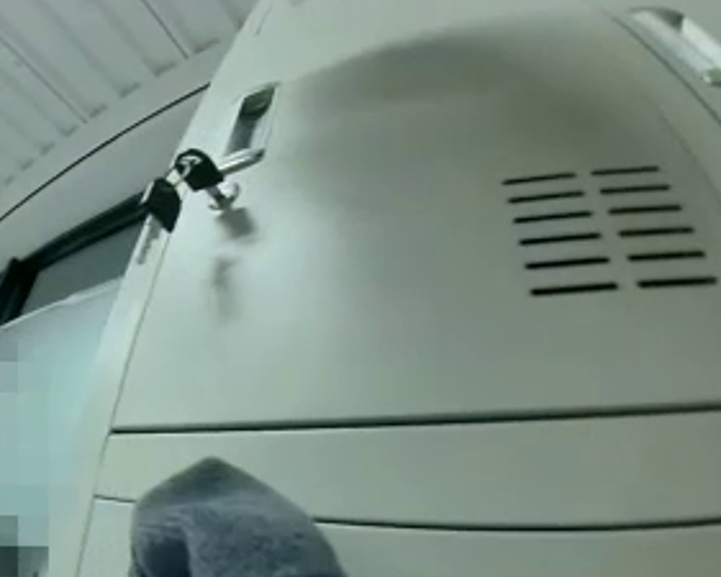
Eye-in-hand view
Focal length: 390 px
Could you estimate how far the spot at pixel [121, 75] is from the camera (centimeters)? About 176 centimeters
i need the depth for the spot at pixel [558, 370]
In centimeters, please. About 11 centimeters
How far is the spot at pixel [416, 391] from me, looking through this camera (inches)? About 5 inches
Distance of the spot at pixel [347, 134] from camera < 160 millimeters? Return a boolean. False
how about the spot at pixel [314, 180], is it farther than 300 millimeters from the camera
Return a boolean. False
